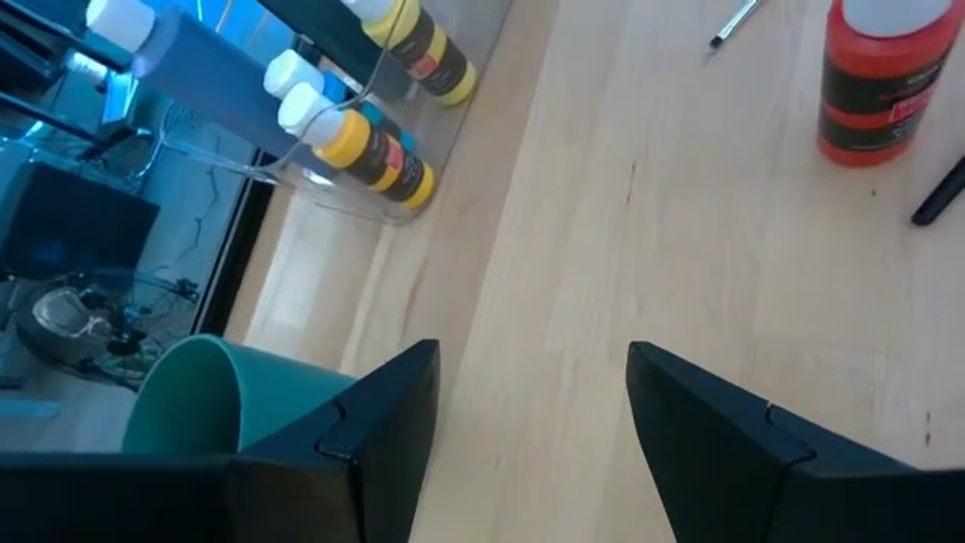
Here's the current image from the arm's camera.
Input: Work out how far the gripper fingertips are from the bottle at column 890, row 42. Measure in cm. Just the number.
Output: 14.3
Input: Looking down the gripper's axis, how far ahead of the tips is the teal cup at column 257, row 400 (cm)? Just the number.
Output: 6.0
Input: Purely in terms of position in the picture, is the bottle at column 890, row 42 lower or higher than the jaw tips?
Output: Higher
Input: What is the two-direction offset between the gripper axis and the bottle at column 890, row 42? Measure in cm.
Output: right: 10.8, then up: 7.1
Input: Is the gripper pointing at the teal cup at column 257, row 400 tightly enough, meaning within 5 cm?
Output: Nope
